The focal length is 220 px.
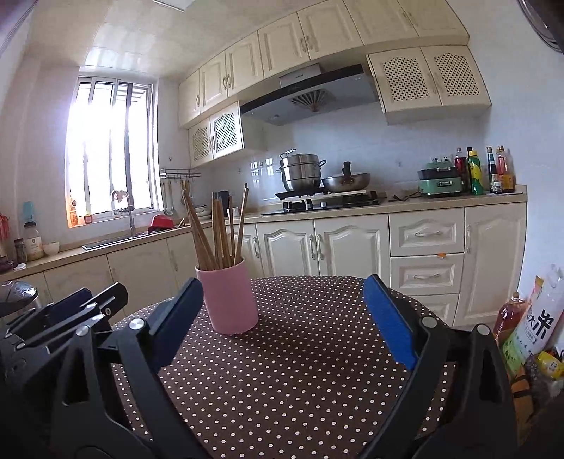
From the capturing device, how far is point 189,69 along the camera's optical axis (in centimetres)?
172.1

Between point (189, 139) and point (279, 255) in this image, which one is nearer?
point (279, 255)

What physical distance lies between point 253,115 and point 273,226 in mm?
858

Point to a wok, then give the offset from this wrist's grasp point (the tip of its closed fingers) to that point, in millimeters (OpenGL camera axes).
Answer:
(347, 180), offset (372, 251, -1081)

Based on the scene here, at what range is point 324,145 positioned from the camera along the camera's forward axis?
1.659 meters

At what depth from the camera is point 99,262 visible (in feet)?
2.778

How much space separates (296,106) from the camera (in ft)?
4.738

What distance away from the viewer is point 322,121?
1.632 metres

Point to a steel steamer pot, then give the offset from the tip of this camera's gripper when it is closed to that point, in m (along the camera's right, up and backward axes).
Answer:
(301, 171), offset (0.123, 0.342, -1.295)

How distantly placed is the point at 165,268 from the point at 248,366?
1.232 m

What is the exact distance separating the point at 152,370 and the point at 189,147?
7.793 ft

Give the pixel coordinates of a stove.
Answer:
(328, 205)

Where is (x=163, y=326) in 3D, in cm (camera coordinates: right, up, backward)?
(-4.6, -4.1, -6.6)

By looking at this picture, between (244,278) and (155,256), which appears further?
(155,256)

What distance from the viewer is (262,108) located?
139.2 centimetres

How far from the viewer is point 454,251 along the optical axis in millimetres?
812

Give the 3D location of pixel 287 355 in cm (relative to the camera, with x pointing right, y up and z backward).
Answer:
(0.5, -17.6, -23.8)

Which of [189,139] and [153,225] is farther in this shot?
[189,139]

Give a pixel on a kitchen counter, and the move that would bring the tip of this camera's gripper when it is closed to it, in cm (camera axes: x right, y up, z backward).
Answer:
(441, 203), offset (74.1, 10.3, -69.6)

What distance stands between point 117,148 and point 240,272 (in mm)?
1984

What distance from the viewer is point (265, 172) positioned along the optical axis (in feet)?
6.551
